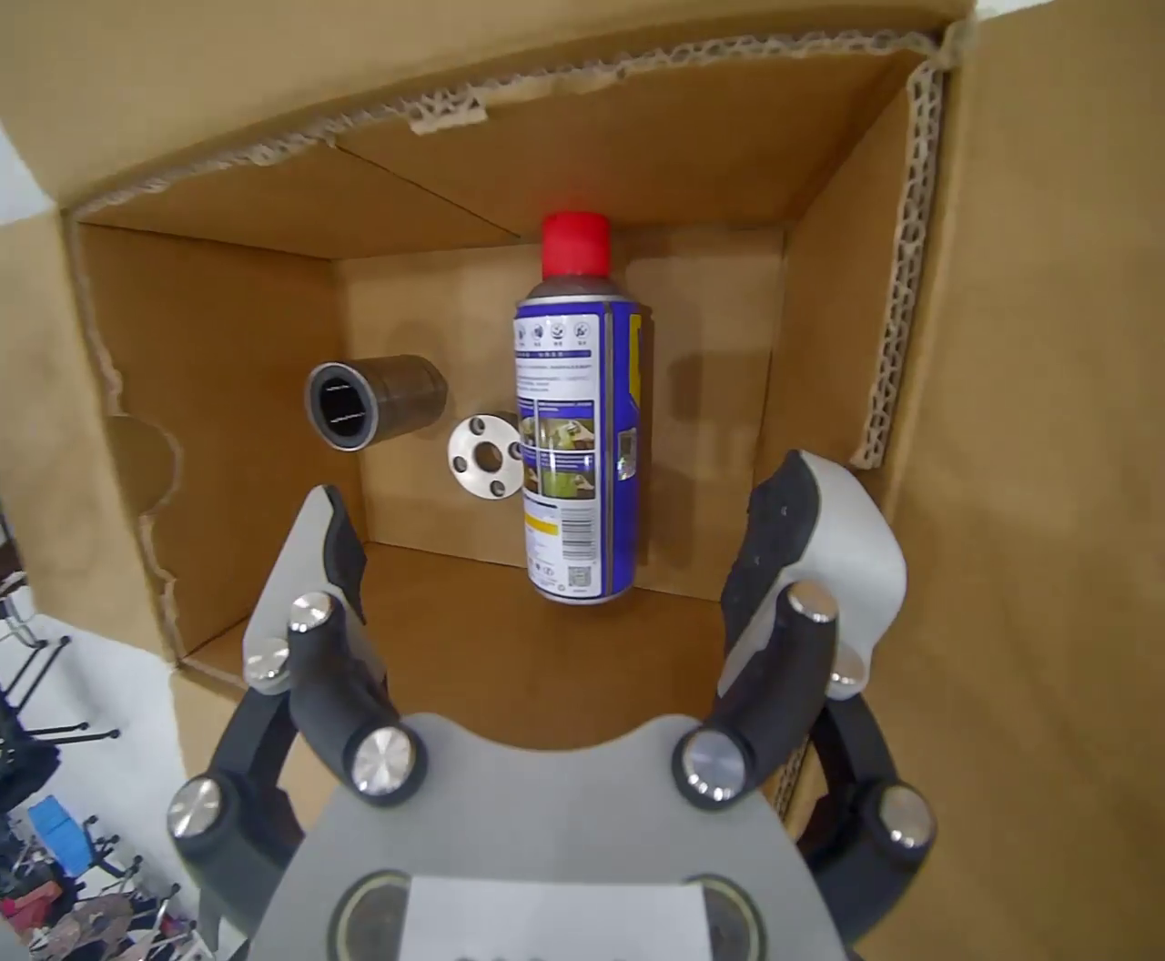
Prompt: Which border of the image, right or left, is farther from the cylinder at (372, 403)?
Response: right

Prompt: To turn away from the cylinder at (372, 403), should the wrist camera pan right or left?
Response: right

